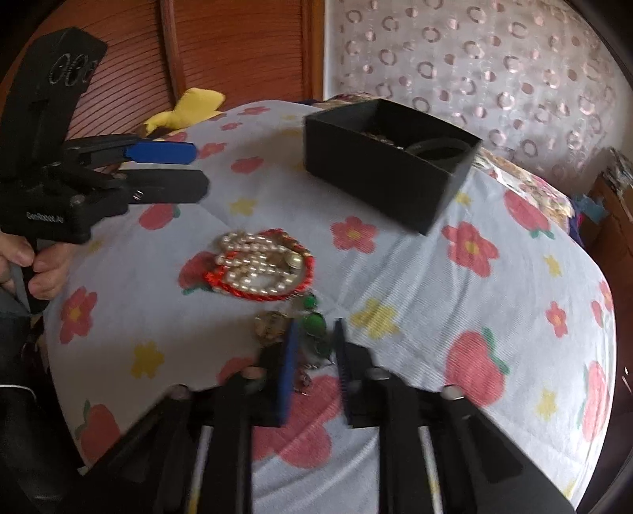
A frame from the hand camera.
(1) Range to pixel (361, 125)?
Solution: 0.230 metres
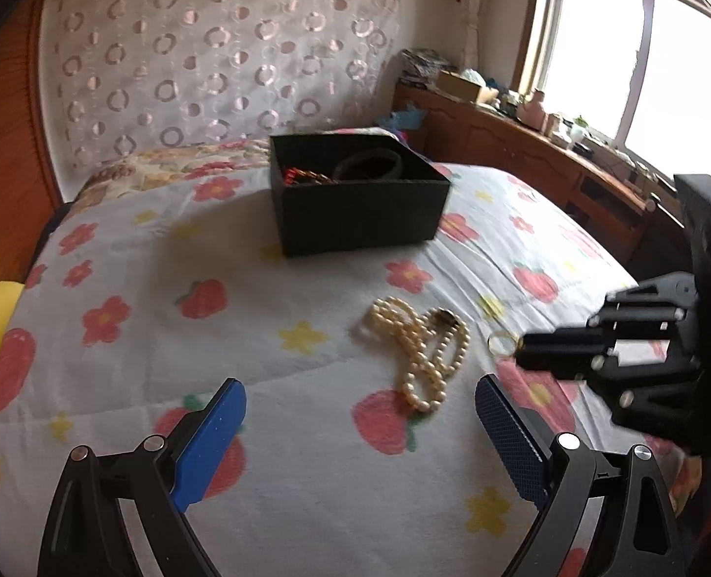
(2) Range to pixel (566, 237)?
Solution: 0.312 metres
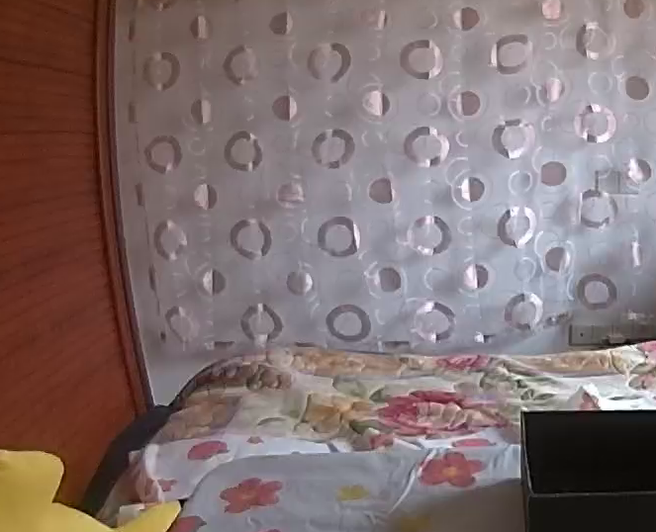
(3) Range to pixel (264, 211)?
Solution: 2.239 metres
